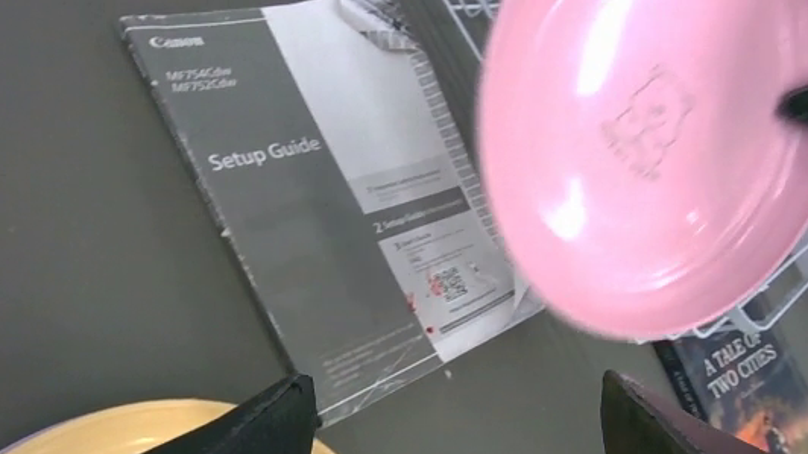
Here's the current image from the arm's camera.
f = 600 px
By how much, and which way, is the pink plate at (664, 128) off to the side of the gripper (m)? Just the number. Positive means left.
-0.099

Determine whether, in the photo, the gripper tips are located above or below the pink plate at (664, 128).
Below

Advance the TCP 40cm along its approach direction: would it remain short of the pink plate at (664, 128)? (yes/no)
No

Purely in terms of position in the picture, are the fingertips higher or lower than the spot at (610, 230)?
Lower

